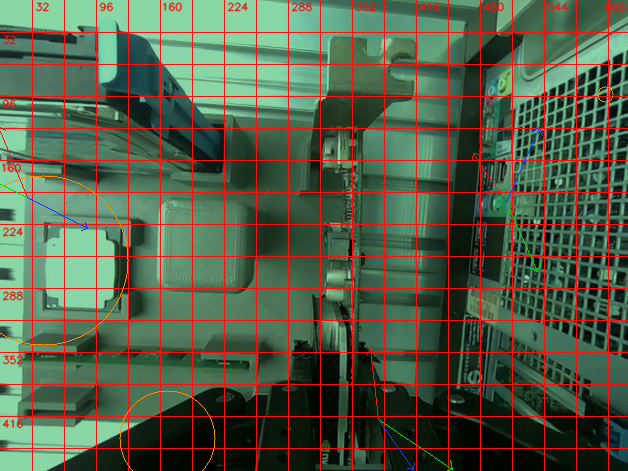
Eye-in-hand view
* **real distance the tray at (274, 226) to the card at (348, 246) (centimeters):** 12
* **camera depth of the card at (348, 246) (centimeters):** 14
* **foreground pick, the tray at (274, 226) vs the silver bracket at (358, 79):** silver bracket
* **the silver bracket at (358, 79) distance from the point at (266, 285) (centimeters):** 18
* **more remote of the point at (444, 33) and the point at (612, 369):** point at (444, 33)
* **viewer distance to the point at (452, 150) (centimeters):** 26
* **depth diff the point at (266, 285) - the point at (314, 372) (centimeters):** 13
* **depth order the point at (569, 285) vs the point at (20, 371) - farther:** point at (20, 371)
